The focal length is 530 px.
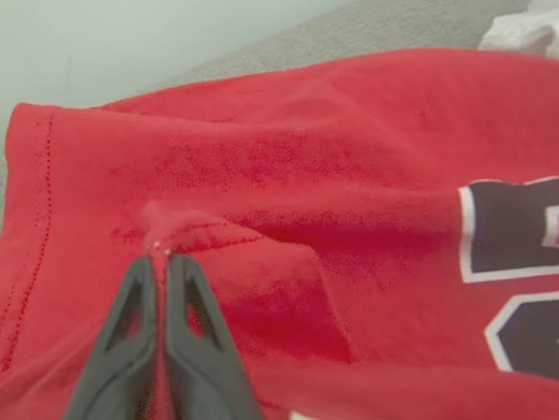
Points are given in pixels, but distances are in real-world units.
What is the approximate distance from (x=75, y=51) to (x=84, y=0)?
36 millimetres

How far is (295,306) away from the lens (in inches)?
5.33

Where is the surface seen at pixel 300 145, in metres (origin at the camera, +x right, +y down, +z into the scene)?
(0.006, -0.020, 0.172)

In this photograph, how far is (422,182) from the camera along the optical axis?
0.171 metres

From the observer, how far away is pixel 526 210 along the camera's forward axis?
16.2 centimetres

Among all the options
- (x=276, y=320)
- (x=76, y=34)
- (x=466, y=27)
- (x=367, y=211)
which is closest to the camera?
(x=276, y=320)

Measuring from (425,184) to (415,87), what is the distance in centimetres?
3.6

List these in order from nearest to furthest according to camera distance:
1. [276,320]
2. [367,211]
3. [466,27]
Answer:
[276,320]
[367,211]
[466,27]

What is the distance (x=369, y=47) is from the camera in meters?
0.261

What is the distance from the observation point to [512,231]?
163mm

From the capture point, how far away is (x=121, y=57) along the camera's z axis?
39.6cm

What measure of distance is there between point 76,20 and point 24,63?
0.158ft

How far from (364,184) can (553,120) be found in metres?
0.061

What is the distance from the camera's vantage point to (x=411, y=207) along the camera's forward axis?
16.1 centimetres

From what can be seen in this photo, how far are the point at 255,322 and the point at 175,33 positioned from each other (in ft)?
1.101

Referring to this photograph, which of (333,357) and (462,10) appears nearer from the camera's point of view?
(333,357)

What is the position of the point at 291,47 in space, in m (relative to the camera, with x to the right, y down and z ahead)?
(0.005, -0.080, 0.273)

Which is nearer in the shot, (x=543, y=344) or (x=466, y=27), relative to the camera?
(x=543, y=344)

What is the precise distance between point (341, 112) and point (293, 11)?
0.329 m

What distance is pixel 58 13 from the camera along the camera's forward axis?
345mm

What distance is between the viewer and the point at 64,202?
16.4cm

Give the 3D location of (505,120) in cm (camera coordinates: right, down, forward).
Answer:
(6.9, -2.7, 18.3)
